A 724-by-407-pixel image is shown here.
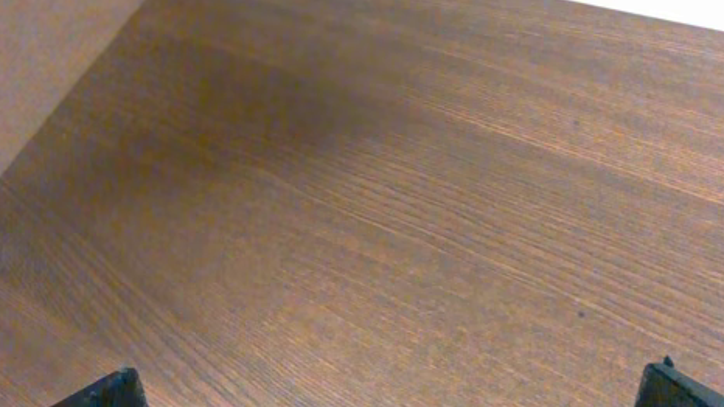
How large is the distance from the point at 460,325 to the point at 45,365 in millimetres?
320

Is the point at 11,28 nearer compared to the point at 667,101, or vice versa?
the point at 667,101

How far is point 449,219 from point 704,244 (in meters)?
0.169

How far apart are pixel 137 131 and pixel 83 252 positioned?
123mm

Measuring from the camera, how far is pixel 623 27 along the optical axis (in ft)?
1.324

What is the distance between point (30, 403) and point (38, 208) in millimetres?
176

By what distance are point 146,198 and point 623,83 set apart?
0.406 m

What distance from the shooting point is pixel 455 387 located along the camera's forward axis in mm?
314

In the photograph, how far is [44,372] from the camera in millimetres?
398

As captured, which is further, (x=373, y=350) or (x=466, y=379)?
(x=373, y=350)

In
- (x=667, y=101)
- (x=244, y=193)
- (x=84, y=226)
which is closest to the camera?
(x=667, y=101)

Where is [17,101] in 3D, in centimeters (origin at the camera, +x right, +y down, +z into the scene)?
(-32.9, -9.7, 50.5)

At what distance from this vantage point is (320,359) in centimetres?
34.6

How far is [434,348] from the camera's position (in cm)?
32.9

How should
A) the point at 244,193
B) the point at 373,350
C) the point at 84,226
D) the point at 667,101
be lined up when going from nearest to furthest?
the point at 373,350 → the point at 667,101 → the point at 244,193 → the point at 84,226

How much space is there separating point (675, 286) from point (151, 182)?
0.419 metres

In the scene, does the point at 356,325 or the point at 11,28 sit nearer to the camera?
the point at 356,325

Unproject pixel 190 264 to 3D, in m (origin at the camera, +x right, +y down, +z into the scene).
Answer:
(-0.135, 0.049, 0.408)

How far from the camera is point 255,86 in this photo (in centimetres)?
47.9

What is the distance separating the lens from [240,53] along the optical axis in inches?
19.84

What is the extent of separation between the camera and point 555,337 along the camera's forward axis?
0.312m

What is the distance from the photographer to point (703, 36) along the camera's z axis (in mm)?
381

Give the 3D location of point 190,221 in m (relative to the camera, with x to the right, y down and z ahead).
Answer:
(-0.141, 0.015, 0.427)
